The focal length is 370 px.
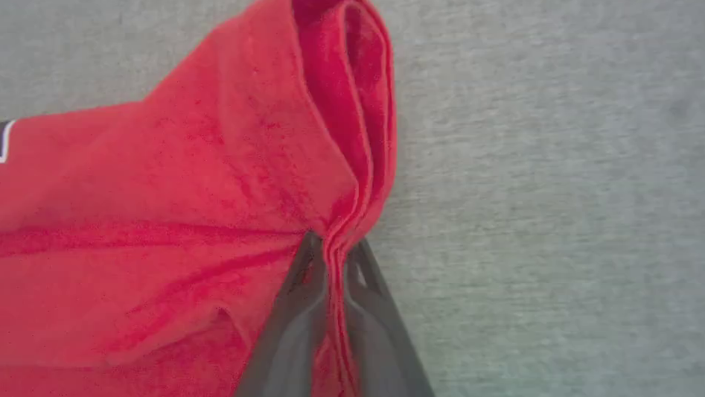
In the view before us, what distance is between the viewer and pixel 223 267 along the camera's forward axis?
0.358ft

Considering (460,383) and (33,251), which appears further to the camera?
(33,251)

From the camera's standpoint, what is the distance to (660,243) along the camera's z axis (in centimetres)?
9.9

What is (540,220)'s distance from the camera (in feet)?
0.34

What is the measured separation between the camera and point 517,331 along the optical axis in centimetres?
9.9

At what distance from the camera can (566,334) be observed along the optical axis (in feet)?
0.32

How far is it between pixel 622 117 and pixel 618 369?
6.7 cm

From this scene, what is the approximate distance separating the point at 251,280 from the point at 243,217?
1.9 centimetres

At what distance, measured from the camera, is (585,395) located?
95mm

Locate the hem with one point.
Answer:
[358, 123]

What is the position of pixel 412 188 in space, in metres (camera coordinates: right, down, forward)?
(0.017, -0.003, 0.109)

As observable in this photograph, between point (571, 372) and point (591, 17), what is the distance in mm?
100

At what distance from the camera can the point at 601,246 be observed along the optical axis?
0.10m

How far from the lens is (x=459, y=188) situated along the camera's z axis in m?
0.11

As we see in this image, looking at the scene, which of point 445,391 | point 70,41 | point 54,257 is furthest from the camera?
point 70,41

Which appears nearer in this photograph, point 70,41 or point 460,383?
point 460,383

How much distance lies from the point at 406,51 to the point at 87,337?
13.9 centimetres

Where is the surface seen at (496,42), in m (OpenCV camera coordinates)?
(0.044, -0.047, 0.115)
